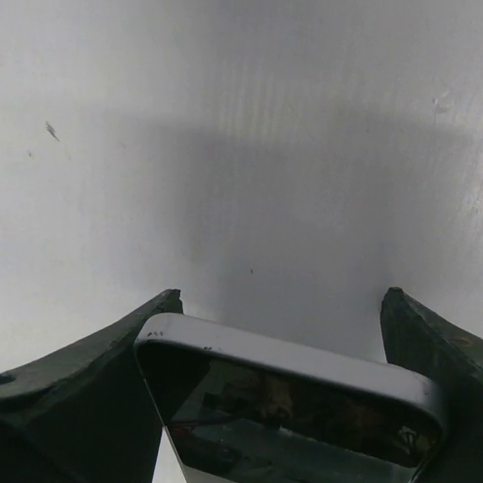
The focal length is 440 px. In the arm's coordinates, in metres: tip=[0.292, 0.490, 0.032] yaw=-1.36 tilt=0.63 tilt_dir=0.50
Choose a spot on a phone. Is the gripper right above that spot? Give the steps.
Phone: at (282, 412)
Spot straight below the gripper: (286, 297)
Error right in the image ≈ 0.012 m
Error up in the image ≈ -0.001 m
Image right, in the arm's axes = (cos(yaw), sin(yaw)) = (cos(-1.36), sin(-1.36)) = (0.209, -0.978)
Image up, in the arm's axes = (-sin(yaw), cos(yaw)) = (0.978, 0.209)
Move = error right × image right + error up × image up = 0.012 × (0.209, -0.978) + (-0.001) × (0.978, 0.209) = (0.002, -0.012) m
New position = tip + move = (0.292, 0.490) + (0.002, -0.012) = (0.294, 0.478) m
Length of the move = √(0.002² + (-0.012)²) = 0.012 m
Lined up (within 0.02 m)? 0.012 < 0.02, so yes
